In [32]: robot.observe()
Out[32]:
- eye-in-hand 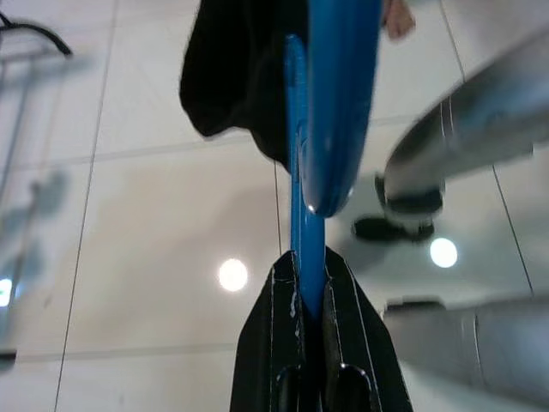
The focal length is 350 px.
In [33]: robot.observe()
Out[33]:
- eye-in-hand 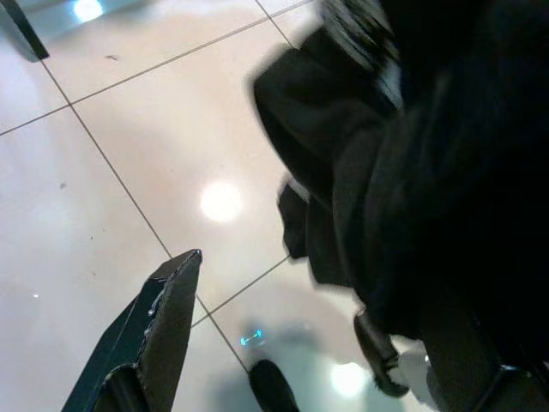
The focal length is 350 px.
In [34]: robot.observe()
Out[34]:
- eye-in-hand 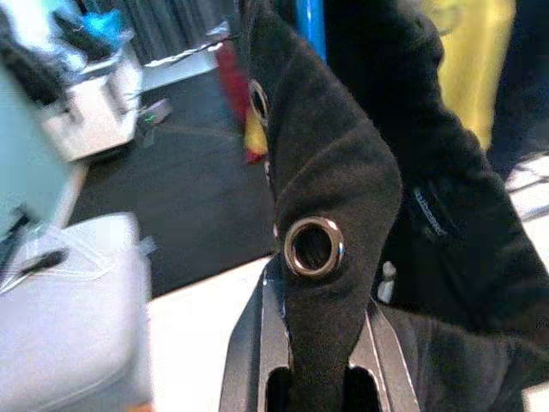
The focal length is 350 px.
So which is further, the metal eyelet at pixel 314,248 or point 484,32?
point 484,32

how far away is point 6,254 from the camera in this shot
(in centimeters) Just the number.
82.0

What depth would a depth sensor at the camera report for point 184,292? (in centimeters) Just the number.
106.4

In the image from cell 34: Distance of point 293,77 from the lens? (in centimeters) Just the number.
7.6

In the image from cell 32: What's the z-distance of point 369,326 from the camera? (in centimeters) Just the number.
7.3

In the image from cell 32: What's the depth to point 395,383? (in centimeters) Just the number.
6.3

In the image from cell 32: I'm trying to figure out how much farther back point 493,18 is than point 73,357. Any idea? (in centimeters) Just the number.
17.8

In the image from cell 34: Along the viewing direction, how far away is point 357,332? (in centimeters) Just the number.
6.7

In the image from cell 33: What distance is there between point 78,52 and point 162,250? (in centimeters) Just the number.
47.9

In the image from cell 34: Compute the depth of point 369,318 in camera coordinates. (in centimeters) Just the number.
7.2

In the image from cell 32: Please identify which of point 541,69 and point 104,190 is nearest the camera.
point 541,69

